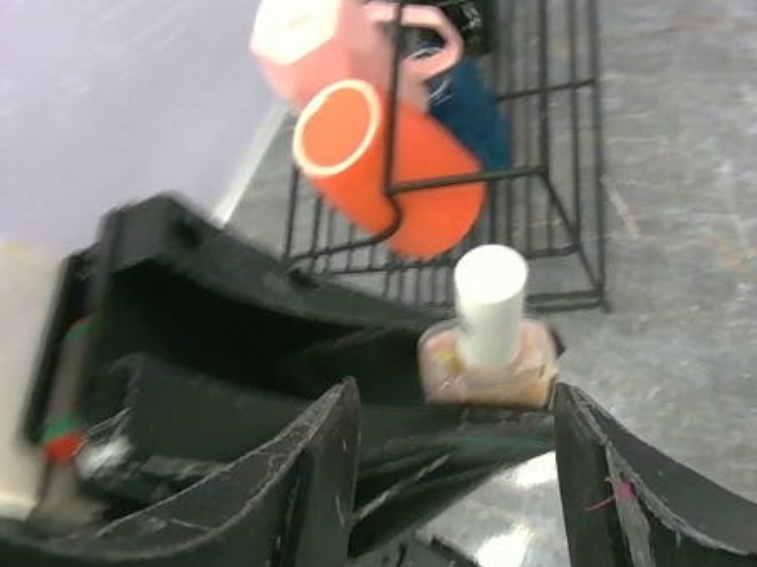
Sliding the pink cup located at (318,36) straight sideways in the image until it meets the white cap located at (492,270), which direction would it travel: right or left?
right
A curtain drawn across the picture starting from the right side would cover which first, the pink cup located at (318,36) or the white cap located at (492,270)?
the white cap
